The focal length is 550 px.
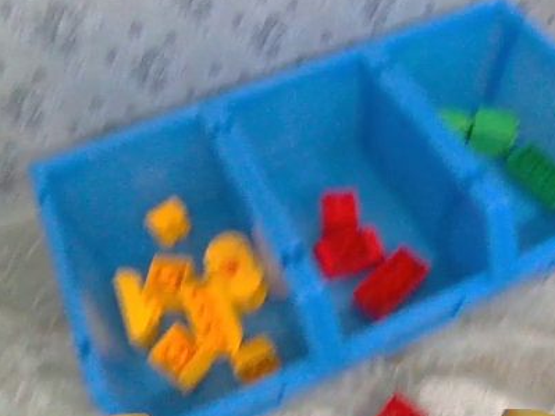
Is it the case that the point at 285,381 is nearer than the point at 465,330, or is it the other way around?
the point at 285,381

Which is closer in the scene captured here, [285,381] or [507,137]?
[285,381]

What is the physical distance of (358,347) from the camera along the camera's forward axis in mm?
393

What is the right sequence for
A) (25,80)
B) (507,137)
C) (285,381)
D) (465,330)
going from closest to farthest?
1. (285,381)
2. (465,330)
3. (25,80)
4. (507,137)

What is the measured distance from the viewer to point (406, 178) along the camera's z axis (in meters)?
0.500

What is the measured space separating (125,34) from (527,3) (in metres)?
0.441

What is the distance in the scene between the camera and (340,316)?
46.5 centimetres

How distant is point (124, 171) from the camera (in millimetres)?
472

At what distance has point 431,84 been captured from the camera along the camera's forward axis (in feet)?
1.781

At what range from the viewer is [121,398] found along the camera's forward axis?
358 mm

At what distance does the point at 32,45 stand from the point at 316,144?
261 millimetres

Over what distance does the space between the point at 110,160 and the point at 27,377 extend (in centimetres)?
19.6

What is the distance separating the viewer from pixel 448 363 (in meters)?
0.436

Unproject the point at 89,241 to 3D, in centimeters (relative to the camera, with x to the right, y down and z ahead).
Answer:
(-16.2, 2.9, 48.2)

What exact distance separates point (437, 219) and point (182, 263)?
0.727ft

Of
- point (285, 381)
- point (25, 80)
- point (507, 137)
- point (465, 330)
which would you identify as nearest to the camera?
point (285, 381)

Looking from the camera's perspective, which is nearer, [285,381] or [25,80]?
[285,381]

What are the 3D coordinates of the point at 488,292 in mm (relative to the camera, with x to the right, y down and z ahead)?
(168, 67, 419)

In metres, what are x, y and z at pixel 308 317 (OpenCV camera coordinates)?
(0.021, 0.075, 0.367)

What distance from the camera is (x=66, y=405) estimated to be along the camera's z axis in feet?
1.467

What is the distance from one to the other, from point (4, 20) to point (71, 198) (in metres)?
0.144

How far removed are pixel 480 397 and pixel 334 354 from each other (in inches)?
5.27

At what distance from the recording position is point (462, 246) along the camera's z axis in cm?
44.2
